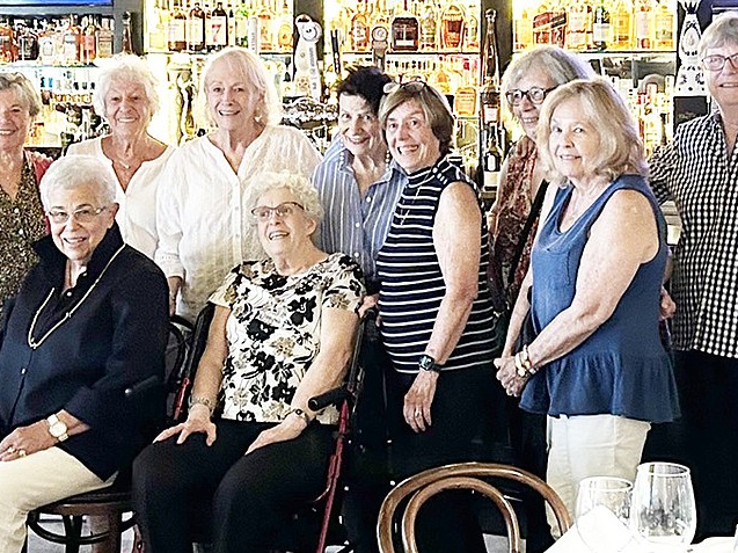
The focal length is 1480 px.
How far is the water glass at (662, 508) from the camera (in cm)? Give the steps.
Opposite edges: (662, 461), (662, 552)
Physical span ≈ 13.3 cm
Span in the image = 552 - 461 = 91 px
Distance = focal length * physical span / span in the image = 1480 * 13.3 / 91 = 216.3 cm
